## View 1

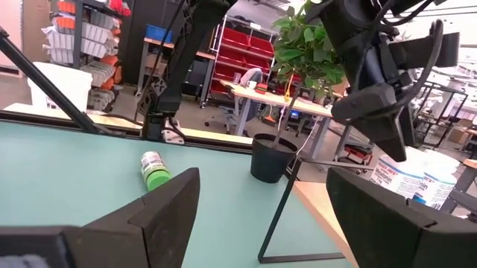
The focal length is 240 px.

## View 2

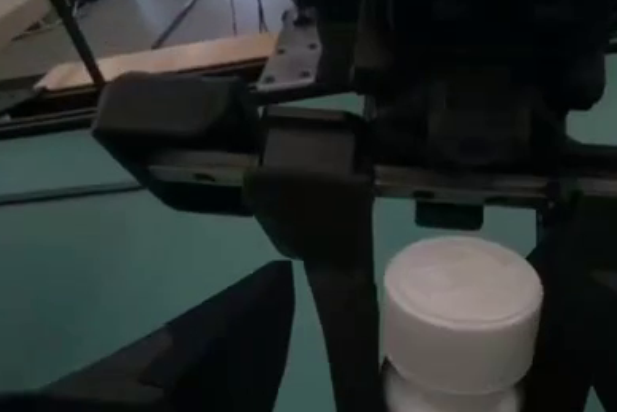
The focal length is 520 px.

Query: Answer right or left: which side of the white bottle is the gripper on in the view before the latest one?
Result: Left.
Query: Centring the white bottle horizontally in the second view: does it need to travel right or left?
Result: Left.
